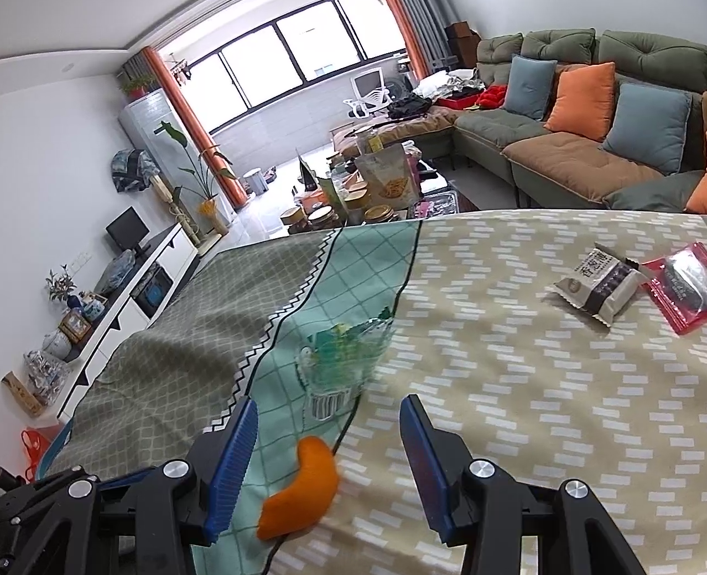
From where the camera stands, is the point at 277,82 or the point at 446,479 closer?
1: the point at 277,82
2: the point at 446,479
2: the point at 446,479
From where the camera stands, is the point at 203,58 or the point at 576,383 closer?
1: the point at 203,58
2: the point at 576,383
2: the point at 576,383
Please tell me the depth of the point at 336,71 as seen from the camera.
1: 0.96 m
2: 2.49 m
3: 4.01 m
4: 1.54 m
3: 4.01 m
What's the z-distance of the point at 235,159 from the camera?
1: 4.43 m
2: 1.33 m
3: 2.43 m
1: 4.43 m
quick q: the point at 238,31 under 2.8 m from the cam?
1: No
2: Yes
1: No
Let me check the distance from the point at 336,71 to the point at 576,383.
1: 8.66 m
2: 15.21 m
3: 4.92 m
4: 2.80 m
3: 4.92 m
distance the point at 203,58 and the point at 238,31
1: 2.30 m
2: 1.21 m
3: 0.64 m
3: 0.64 m
